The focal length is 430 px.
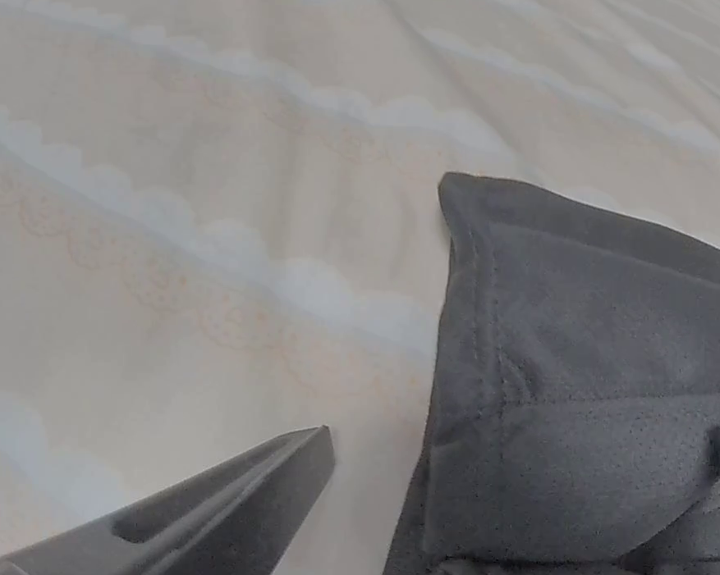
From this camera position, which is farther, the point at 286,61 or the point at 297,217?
the point at 286,61

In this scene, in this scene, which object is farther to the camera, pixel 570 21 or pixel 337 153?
pixel 570 21

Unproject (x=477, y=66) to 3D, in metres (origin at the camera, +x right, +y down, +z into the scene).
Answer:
(0.052, -0.108, 0.186)

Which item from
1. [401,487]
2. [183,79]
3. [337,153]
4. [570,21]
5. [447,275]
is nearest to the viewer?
[401,487]

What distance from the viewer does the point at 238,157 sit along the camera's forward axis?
0.155 m

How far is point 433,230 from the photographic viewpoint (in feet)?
0.460

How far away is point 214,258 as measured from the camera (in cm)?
13.6

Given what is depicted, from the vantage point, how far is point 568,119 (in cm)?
17.0

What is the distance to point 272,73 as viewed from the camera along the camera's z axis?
17.8 cm

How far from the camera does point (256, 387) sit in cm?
11.9

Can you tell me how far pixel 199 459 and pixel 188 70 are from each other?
6.15 inches

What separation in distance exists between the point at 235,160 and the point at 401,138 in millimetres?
62

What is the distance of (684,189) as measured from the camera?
15.0cm

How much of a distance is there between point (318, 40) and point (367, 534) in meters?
0.198

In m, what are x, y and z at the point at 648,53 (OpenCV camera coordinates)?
(0.178, -0.154, 0.205)

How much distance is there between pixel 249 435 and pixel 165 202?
0.268 ft

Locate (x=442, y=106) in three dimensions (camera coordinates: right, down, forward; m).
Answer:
(0.031, -0.075, 0.167)

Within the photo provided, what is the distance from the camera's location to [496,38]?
200mm

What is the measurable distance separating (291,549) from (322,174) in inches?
4.48

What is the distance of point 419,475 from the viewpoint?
10.4 cm

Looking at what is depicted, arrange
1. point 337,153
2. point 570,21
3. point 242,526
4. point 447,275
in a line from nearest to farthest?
point 242,526, point 447,275, point 337,153, point 570,21

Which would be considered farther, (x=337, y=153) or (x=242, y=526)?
(x=337, y=153)

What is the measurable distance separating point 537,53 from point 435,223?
0.135 meters
